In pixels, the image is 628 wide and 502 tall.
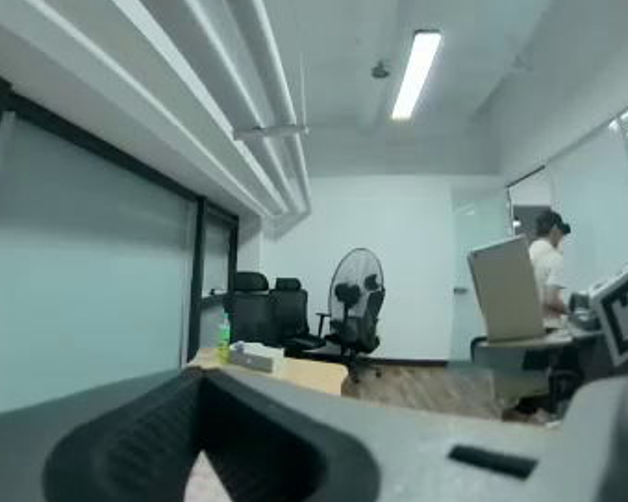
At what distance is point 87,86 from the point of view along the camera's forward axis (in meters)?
0.58

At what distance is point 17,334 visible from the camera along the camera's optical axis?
0.61 metres

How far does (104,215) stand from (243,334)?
137.6 cm

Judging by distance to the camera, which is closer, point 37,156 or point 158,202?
point 37,156

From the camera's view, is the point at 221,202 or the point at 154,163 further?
the point at 221,202

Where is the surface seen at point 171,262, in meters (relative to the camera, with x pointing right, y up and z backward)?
(-0.947, -0.088, -1.720)

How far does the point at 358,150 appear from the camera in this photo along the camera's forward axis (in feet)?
12.85

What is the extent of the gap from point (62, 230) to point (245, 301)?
5.031 ft

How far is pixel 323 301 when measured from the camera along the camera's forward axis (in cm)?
373.2

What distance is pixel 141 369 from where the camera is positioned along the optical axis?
141.1 cm

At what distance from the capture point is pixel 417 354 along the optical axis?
3676 millimetres

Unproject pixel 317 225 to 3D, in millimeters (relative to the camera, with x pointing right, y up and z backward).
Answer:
(55, 344, -3842)

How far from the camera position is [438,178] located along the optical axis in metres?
3.87

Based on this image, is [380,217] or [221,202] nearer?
[221,202]

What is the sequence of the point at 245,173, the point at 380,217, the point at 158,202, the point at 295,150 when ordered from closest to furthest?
1. the point at 158,202
2. the point at 295,150
3. the point at 245,173
4. the point at 380,217

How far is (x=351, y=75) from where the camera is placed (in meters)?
2.79

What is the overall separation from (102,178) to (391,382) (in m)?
3.34

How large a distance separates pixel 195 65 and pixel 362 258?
192.9cm

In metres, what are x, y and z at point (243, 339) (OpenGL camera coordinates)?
(-0.504, -0.688, -2.062)

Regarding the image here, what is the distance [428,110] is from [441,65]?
3.070 ft

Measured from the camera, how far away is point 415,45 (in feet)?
6.17

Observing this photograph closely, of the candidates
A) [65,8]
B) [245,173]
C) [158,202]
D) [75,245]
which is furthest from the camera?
[245,173]

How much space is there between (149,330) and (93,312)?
51.4 centimetres
